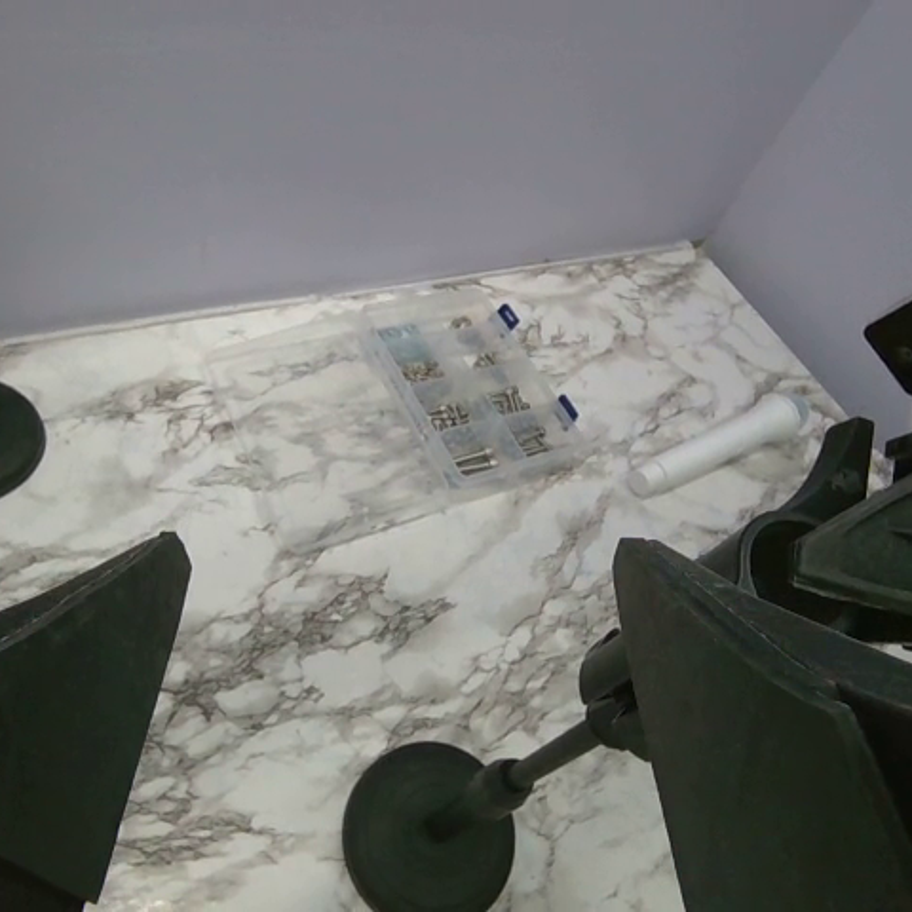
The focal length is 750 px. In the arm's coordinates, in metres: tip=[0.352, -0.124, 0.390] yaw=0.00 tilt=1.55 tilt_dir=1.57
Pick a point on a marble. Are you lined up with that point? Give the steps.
Marble: pixel (445, 626)
Spot straight below the gripper: (253, 881)
Error right in the picture ~ 0.115 m
Error up in the picture ~ 0.175 m
Picture right, in the arm's axes = (cos(yaw), sin(yaw)) = (cos(0.00), sin(0.00)) = (1.000, 0.000)
Picture up, in the arm's axes = (-sin(yaw), cos(yaw)) = (0.000, 1.000)
Move = error right * picture right + error up * picture up = 0.115 * (1.000, 0.000) + 0.175 * (0.000, 1.000) = (0.115, 0.175) m
New position = tip + move = (0.352, -0.124) + (0.115, 0.175) = (0.467, 0.051) m
Length of the move = sqrt(0.115**2 + 0.175**2) = 0.209 m
Lined up (within 0.02 m)? 0.209 >= 0.02, so no
